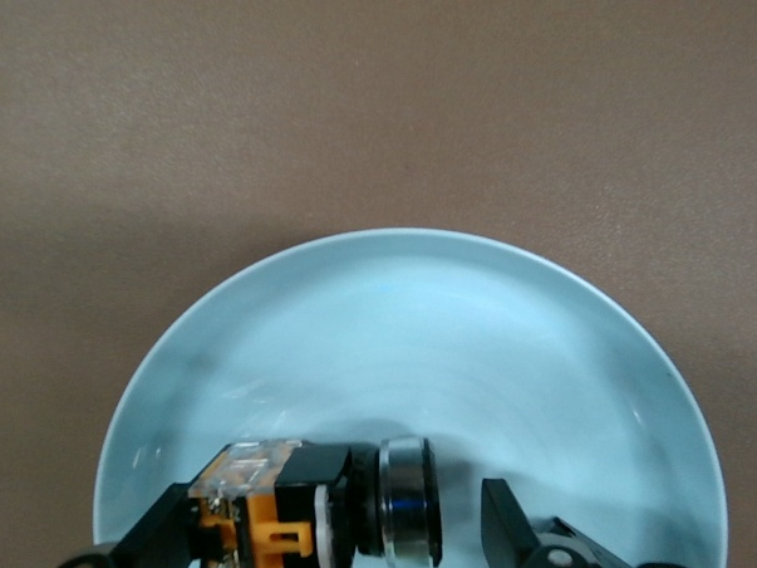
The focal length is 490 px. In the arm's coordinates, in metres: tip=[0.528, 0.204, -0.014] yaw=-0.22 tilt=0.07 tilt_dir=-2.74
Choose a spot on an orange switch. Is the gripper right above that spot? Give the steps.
Orange switch: at (313, 515)
Where the gripper would land: (342, 491)
Offset right in the image ≈ -0.002 m
Offset up in the image ≈ 0.015 m (measured in the arm's xy plane; from this camera angle, the point appears below the landing spot)
Image right, in the arm's axes = (cos(yaw), sin(yaw)) = (cos(-0.22), sin(-0.22)) = (0.976, -0.218)
Image up, in the arm's axes = (-sin(yaw), cos(yaw)) = (0.218, 0.976)
Move = offset right * image right + offset up * image up = -0.002 * (0.976, -0.218) + 0.015 * (0.218, 0.976) = (0.001, 0.015) m
New position = tip + move = (0.528, 0.204) + (0.001, 0.015) = (0.529, 0.219) m
Length of the move = sqrt(0.001^2 + 0.015^2) = 0.015 m
Lined up (within 0.02 m)? 0.015 < 0.02, so yes
